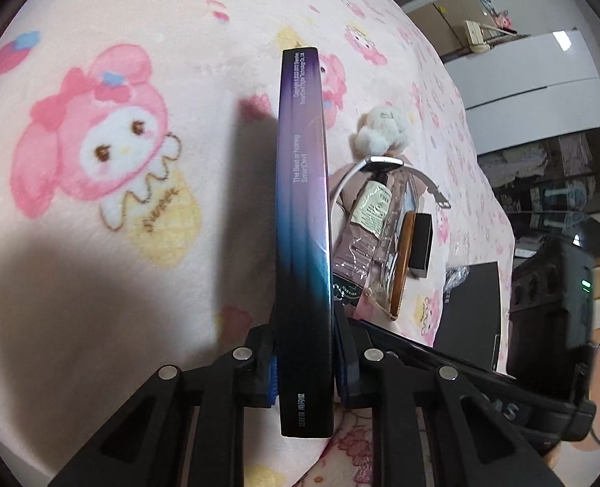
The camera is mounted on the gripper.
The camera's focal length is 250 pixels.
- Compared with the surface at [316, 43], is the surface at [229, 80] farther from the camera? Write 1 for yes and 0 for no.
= 0
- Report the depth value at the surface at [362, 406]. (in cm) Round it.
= 6
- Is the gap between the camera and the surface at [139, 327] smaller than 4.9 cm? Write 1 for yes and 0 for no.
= 0
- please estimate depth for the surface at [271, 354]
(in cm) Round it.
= 8
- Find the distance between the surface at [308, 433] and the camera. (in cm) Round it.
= 7
